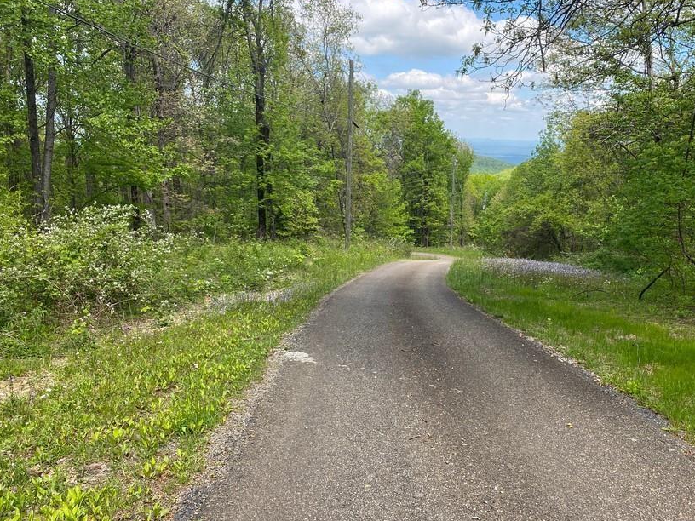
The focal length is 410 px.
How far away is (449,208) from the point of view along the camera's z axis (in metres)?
46.5

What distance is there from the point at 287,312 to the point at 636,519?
22.4ft

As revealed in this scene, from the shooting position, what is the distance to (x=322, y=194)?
29.3m

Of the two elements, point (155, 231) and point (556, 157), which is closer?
point (155, 231)

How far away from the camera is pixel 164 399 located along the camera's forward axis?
4.40 meters

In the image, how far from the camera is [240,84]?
766 inches

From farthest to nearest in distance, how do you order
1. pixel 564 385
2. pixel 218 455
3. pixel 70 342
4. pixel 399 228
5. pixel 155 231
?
1. pixel 399 228
2. pixel 155 231
3. pixel 70 342
4. pixel 564 385
5. pixel 218 455

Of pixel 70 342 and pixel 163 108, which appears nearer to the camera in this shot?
pixel 70 342

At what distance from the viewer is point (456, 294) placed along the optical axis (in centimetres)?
1195

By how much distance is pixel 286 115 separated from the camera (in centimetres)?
2089

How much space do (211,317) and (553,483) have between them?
6526 mm

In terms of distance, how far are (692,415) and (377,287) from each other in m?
9.80

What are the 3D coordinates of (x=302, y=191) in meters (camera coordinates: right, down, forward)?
(-2.35, -3.67, 21.90)

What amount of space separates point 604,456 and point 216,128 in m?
20.4

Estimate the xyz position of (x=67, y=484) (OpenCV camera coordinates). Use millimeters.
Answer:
(-2008, 1616, 3003)

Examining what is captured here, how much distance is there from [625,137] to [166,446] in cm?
1437

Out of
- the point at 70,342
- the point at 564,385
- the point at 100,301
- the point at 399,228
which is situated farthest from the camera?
the point at 399,228

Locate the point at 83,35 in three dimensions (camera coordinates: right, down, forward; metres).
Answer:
(-9.13, -7.83, 14.63)

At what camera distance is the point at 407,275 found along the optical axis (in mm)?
17320

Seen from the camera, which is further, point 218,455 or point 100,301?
point 100,301

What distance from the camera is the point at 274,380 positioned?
5115 millimetres

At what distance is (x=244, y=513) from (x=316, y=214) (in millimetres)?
24581

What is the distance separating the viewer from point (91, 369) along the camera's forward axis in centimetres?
522
